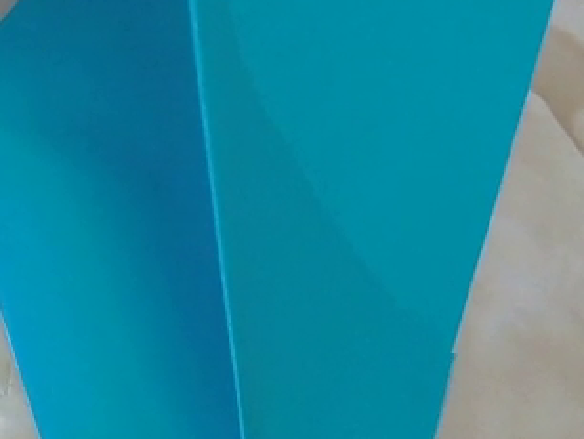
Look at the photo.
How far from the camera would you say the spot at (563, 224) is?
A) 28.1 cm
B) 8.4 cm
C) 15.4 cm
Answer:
C
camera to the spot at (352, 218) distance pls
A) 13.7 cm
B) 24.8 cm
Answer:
A
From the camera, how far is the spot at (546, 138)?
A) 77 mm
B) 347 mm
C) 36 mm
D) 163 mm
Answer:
D
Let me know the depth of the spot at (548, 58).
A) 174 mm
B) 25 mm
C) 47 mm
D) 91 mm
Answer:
A
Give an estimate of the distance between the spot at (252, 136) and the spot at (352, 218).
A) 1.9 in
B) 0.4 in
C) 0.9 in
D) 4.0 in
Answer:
C
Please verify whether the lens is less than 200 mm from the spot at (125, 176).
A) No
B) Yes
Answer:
B
